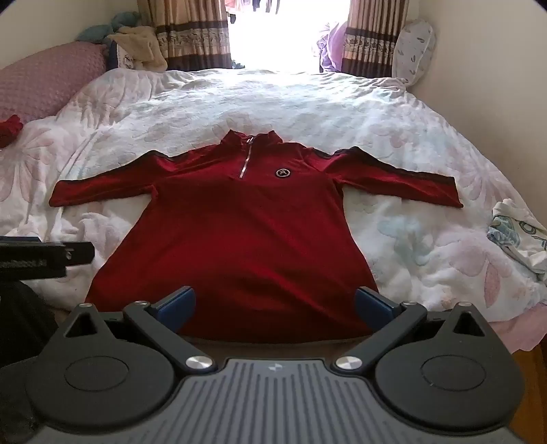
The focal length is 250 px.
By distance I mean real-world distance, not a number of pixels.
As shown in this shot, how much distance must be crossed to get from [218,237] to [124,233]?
0.616 feet

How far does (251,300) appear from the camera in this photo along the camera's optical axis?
1.162 feet

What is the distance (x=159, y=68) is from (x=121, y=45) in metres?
0.38

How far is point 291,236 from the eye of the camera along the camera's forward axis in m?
0.45

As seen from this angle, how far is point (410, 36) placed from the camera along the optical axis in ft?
4.83

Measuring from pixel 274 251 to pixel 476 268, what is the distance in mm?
421

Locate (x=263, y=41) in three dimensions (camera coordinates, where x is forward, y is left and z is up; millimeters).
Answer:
(2199, 156, 2068)

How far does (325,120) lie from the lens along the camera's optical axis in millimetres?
799

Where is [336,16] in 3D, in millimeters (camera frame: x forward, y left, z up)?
(1776, -571, 2106)

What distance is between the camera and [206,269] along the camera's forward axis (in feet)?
1.26

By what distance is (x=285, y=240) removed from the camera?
442 millimetres

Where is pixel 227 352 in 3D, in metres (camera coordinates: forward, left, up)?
(0.324, 0.071, -0.170)

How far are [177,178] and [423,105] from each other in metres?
1.29

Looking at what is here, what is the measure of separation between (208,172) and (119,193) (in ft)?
0.74

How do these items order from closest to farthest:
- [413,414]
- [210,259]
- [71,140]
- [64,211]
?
[413,414], [210,259], [64,211], [71,140]

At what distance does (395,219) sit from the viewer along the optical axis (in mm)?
503

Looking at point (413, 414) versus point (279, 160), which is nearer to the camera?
point (413, 414)

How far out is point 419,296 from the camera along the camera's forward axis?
0.39 metres

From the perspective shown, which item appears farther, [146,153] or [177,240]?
[146,153]

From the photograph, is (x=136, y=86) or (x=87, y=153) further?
(x=136, y=86)

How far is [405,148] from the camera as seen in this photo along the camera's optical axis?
2.317 ft

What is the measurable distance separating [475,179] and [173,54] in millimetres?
2100

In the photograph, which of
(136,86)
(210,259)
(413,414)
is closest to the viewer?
(413,414)
